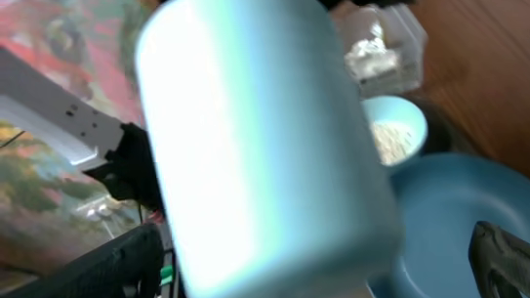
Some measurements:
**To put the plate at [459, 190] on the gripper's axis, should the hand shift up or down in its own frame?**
Down.

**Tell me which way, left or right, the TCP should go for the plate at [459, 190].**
Right.

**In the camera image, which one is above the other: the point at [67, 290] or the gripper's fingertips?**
The gripper's fingertips.

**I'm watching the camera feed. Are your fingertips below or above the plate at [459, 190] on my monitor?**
Below.

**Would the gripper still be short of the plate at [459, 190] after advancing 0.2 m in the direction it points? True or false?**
True.

